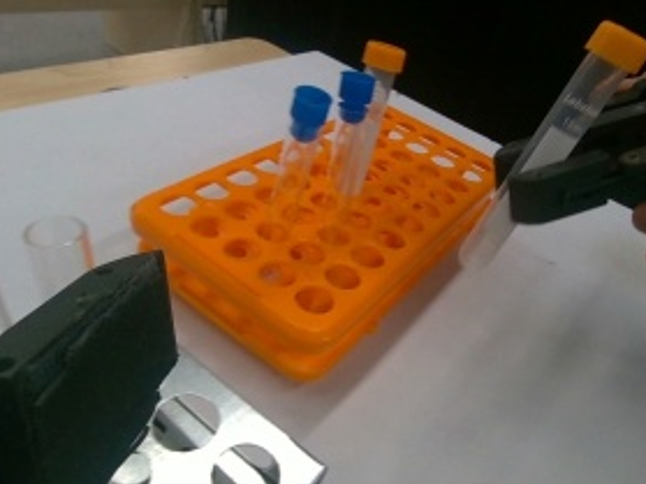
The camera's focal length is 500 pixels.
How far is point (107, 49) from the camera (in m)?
1.969
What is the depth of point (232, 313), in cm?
24.4
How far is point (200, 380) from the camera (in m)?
0.155
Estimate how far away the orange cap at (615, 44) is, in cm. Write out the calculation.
Actual size ≈ 2.0 cm
Endpoints: (594, 33), (645, 61)
Size in pixels = √((645 − 594)² + (61 − 33)²) = 58 px
Depth = focal length × actual size / size in pixels = 500 × 2.0 / 58 = 17.2 cm
